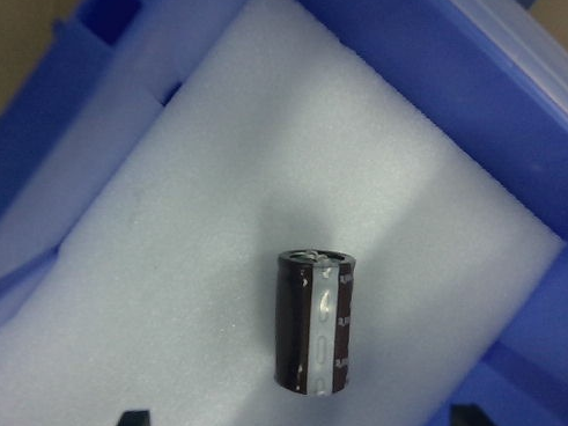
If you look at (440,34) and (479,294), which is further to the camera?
(479,294)

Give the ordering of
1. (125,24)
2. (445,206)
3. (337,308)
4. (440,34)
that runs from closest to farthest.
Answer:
(125,24) < (440,34) < (337,308) < (445,206)

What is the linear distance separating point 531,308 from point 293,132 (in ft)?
0.463

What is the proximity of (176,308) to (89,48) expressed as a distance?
0.129m

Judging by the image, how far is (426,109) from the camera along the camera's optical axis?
0.785ft

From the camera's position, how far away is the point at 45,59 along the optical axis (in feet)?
0.440

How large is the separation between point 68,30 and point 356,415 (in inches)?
8.14

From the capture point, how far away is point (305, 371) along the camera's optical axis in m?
0.217

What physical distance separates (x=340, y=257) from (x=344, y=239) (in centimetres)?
1.8

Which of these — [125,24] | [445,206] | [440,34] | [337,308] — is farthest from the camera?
[445,206]

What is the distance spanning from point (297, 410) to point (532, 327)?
0.116 metres

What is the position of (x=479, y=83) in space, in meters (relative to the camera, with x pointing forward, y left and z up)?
(0.203, -0.073, 0.048)

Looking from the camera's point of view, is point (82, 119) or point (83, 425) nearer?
point (82, 119)

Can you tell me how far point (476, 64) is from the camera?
0.194 metres

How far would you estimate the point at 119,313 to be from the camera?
0.751ft

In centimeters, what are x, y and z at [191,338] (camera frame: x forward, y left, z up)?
(23.6, 4.1, -5.6)

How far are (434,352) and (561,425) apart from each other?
0.198 ft

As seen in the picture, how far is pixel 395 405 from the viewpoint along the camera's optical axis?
0.844 ft

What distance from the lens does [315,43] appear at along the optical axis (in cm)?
22.9

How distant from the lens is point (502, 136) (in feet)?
0.731

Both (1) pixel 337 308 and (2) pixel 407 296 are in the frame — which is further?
(2) pixel 407 296

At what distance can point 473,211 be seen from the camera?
252 mm

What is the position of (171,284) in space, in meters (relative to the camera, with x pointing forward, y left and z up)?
(0.232, 0.049, -0.031)
